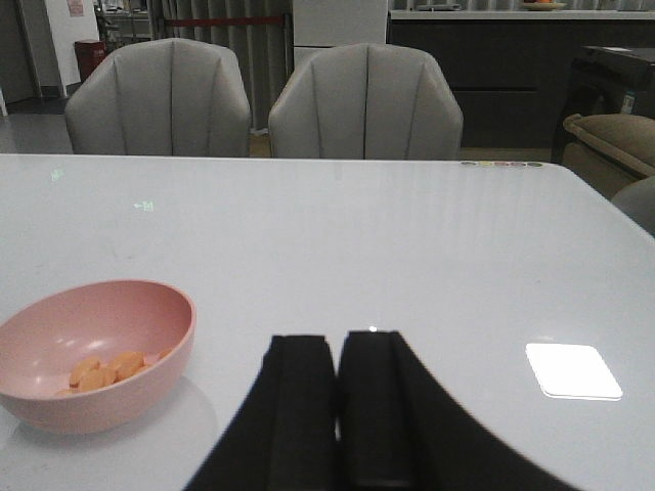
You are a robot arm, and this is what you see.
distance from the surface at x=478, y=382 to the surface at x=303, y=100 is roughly 0.991m
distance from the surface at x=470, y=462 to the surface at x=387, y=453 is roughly 0.016m
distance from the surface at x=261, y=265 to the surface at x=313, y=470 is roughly 0.477m
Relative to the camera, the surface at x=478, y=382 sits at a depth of 0.382m.
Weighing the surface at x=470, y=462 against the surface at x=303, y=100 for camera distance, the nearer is the surface at x=470, y=462.
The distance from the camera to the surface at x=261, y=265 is 0.549m.
